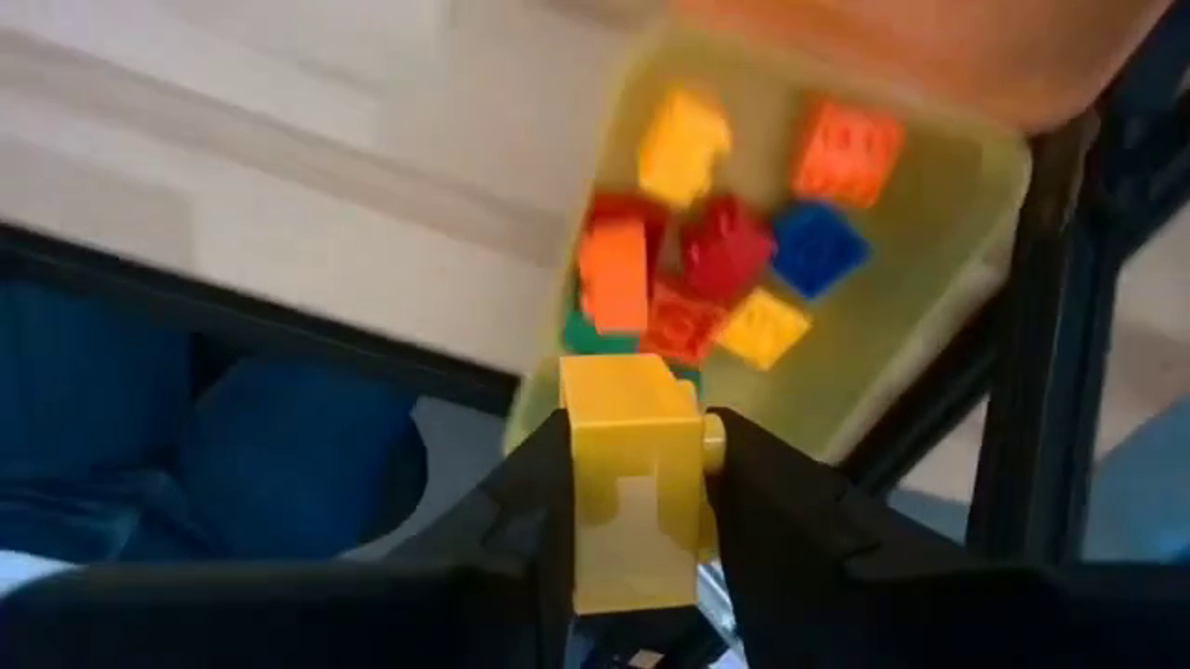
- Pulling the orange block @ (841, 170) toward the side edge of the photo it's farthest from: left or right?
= left
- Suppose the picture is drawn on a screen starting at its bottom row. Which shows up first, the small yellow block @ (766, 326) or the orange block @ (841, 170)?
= the small yellow block
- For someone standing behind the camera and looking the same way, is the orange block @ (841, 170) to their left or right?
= right
